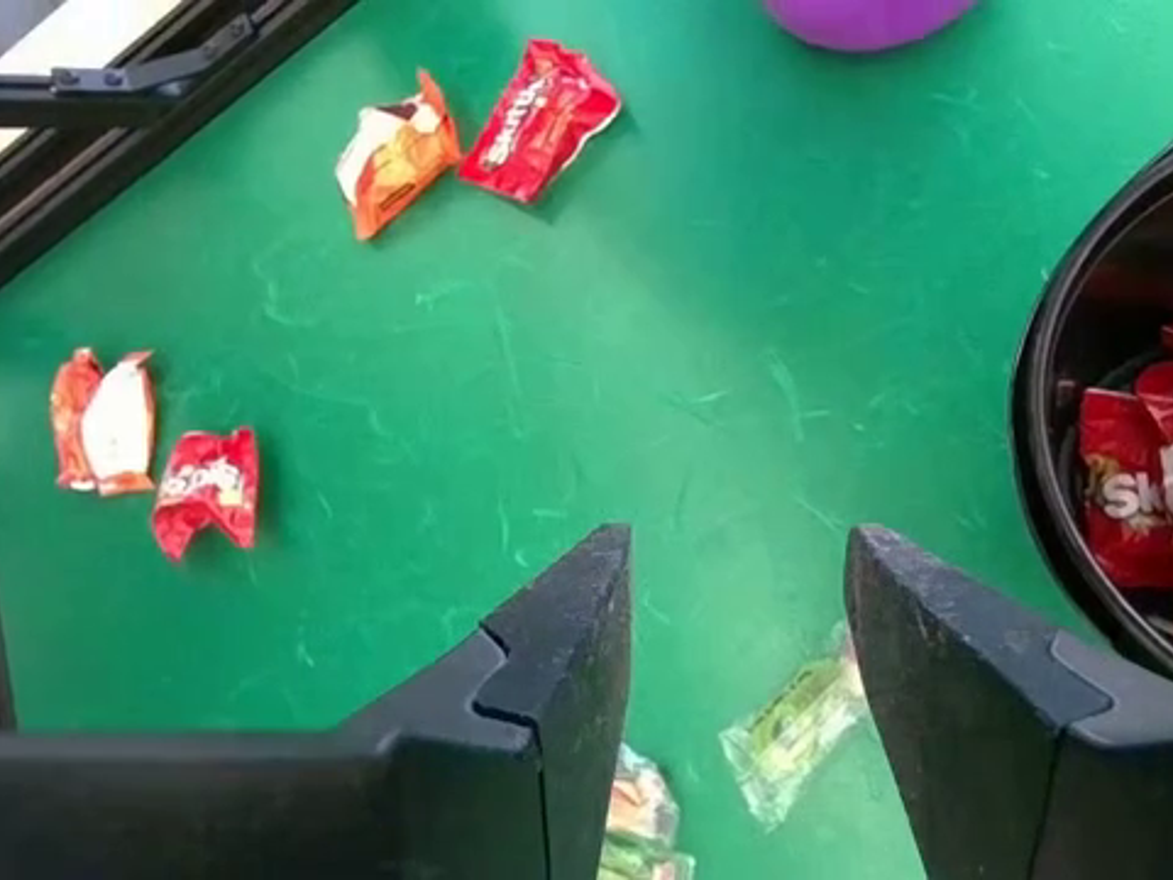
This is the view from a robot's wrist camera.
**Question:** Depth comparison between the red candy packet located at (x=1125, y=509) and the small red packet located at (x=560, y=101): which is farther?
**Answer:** Looks like the small red packet.

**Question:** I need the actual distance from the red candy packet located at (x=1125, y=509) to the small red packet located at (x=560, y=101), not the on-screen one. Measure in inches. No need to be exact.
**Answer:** Around 12 inches, point to point.

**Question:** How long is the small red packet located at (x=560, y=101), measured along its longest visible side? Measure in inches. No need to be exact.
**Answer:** around 3 inches

